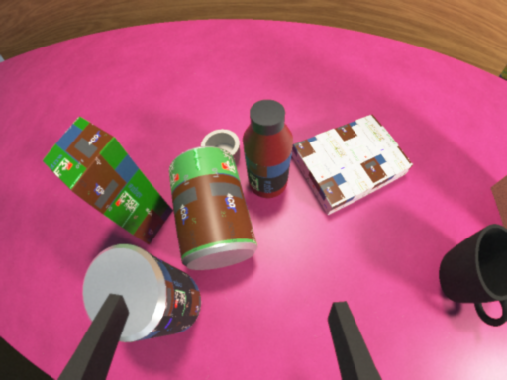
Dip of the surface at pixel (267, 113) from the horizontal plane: 0°
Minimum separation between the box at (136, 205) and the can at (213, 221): 1.1cm
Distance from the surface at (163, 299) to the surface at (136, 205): 10.9cm
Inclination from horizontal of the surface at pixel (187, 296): 90°
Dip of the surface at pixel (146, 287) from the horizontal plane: 0°
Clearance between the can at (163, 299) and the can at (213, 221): 0.7cm
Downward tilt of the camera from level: 64°
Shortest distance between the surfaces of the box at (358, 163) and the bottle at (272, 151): 1.8cm
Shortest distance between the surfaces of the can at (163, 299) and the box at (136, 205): 3.3cm
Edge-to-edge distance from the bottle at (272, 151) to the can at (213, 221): 1.0cm
